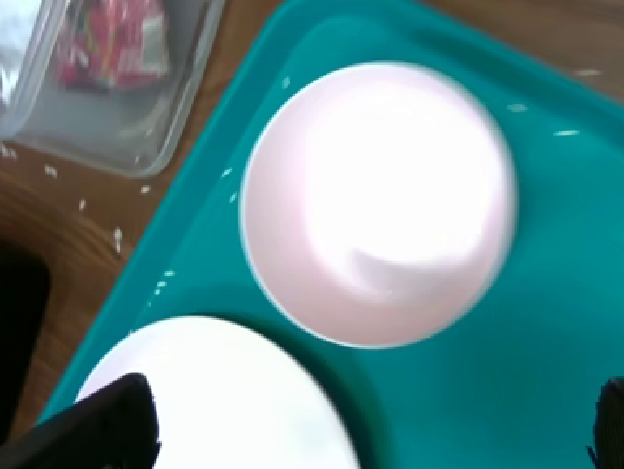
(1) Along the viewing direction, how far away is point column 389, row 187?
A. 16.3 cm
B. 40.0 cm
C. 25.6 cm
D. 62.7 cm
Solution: C. 25.6 cm
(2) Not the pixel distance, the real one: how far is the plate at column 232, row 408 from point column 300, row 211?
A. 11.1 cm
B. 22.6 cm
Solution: A. 11.1 cm
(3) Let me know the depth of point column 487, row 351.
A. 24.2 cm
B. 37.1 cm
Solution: A. 24.2 cm
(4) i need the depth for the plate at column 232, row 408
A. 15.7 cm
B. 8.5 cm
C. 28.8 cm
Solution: C. 28.8 cm
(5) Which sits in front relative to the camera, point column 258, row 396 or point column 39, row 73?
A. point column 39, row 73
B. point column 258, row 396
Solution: A. point column 39, row 73
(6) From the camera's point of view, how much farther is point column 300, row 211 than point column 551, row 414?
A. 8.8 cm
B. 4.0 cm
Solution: B. 4.0 cm
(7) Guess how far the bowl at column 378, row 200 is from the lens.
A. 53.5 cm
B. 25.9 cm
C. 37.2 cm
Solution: B. 25.9 cm
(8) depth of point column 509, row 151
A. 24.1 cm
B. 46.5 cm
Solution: A. 24.1 cm
